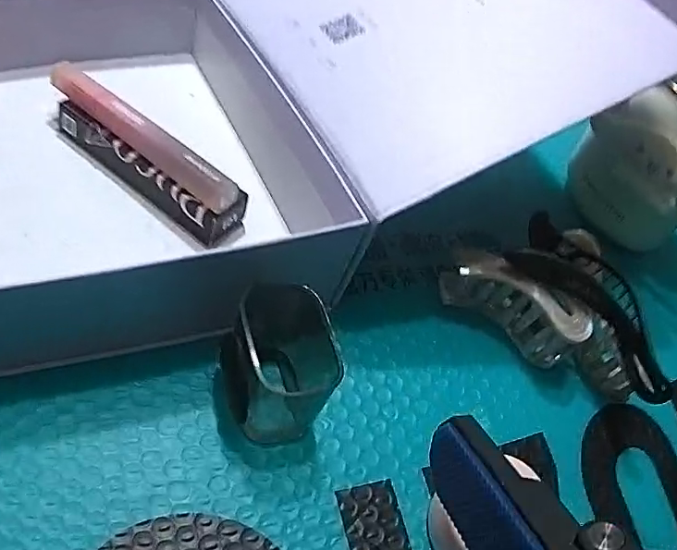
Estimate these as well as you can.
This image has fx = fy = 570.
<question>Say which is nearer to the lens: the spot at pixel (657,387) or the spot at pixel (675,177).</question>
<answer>the spot at pixel (657,387)</answer>
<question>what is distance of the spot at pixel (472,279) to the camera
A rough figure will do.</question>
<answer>10 inches</answer>
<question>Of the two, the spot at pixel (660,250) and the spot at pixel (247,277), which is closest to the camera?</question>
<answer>the spot at pixel (247,277)</answer>
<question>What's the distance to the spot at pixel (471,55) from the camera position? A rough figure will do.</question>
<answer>10 inches</answer>
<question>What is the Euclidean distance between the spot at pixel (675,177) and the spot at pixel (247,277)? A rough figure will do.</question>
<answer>10 inches</answer>
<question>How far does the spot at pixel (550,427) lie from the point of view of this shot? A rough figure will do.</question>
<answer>10 inches</answer>
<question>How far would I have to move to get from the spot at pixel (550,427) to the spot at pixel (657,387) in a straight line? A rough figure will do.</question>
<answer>2 inches</answer>
